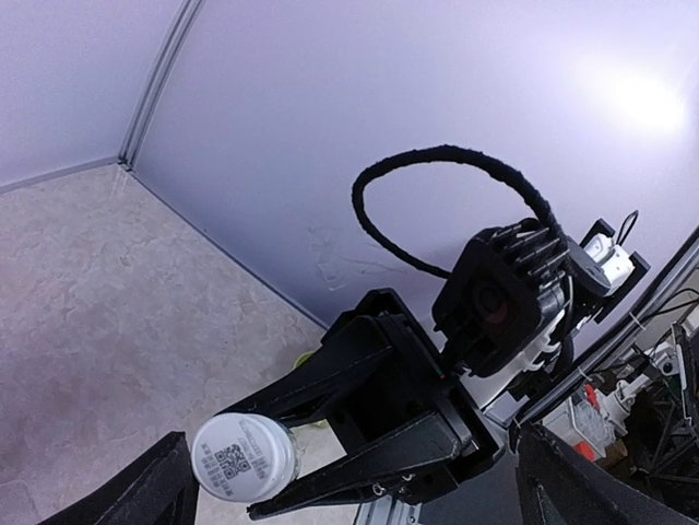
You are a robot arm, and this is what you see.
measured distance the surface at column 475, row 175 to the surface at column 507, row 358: 529 mm
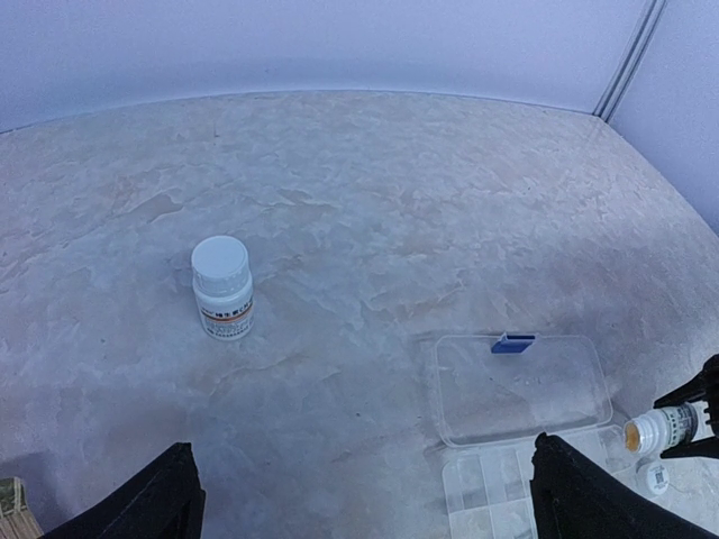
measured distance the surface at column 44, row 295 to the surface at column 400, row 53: 501 mm
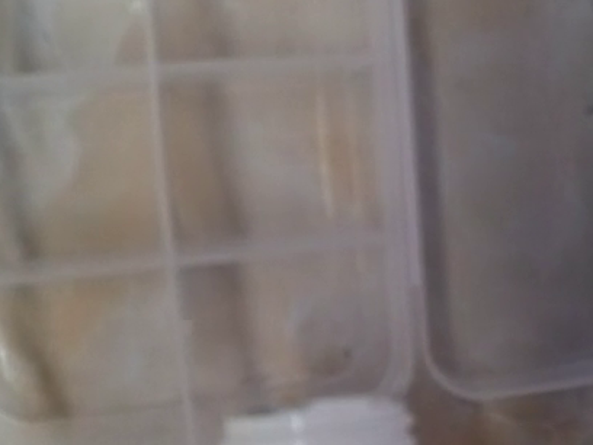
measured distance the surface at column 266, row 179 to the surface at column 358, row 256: 19 mm
